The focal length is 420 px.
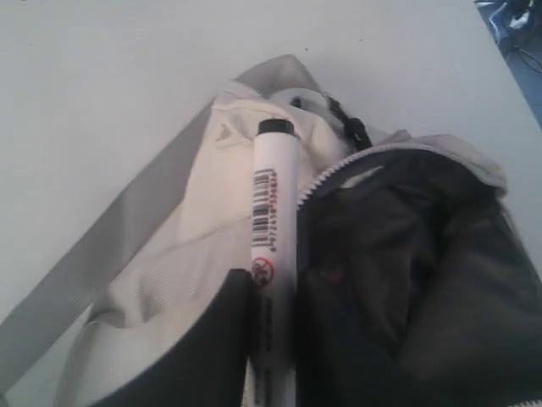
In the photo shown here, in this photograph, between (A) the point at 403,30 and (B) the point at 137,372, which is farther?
(A) the point at 403,30

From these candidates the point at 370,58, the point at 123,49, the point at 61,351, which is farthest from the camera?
the point at 370,58

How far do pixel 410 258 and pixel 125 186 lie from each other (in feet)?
0.748

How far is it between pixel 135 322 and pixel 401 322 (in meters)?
0.191

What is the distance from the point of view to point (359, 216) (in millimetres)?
334

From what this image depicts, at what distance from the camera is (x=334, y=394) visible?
64 millimetres

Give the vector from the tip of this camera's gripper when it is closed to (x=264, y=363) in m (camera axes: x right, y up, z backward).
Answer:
(-0.003, -0.011, 0.018)

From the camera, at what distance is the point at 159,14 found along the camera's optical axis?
1.317 ft

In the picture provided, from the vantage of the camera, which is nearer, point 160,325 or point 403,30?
point 160,325

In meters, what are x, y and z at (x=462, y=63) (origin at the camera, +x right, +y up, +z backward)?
(0.265, 0.167, -0.577)

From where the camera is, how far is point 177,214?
33.7 cm

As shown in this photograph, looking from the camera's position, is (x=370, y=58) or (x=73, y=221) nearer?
(x=73, y=221)

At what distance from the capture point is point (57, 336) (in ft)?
0.919

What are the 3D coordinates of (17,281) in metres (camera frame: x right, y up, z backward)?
(-0.169, -0.065, -0.283)

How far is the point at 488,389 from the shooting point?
0.281m

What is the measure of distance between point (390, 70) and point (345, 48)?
6.5 cm

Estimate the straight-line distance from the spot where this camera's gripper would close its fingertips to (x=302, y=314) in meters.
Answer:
0.022

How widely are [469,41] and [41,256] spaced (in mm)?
597

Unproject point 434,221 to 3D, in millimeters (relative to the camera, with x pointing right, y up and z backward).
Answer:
(138, -31, -349)

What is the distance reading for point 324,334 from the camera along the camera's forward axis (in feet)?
0.270

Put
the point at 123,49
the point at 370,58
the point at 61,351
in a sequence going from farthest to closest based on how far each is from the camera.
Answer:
the point at 370,58 → the point at 123,49 → the point at 61,351

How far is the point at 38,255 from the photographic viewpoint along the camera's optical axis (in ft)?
0.962

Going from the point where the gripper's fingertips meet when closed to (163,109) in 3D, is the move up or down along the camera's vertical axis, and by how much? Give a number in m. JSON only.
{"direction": "up", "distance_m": 0.099}

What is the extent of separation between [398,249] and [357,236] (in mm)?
32

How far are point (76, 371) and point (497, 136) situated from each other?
1.786 ft

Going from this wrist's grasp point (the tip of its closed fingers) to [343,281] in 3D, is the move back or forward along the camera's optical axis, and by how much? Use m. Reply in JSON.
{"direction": "forward", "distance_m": 0.201}

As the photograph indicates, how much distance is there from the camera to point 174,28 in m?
0.404
